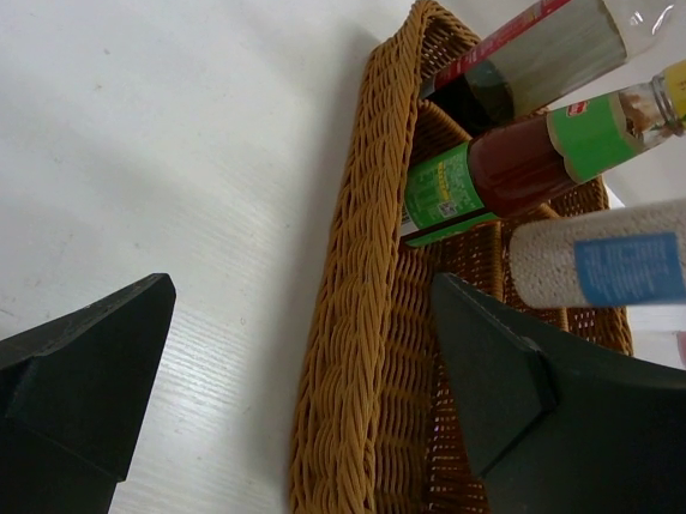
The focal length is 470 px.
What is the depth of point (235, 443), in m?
0.228
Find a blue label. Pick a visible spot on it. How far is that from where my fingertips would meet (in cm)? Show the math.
Where the fingertips would meet: at (299, 285), depth ~ 14.9 cm
Blue label: at (630, 268), depth ~ 26.4 cm
Forward = object depth - fingertip depth = 26.4 - 14.9 = 11.5 cm
Right of the fingertips ~ 18.5 cm
Down from the fingertips ~ 0.4 cm
Straight-line distance = sqrt(forward**2 + right**2 + down**2) = sqrt(11.5**2 + 18.5**2 + 0.4**2) = 21.8 cm
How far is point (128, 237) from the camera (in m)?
0.228
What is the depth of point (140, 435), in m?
0.203
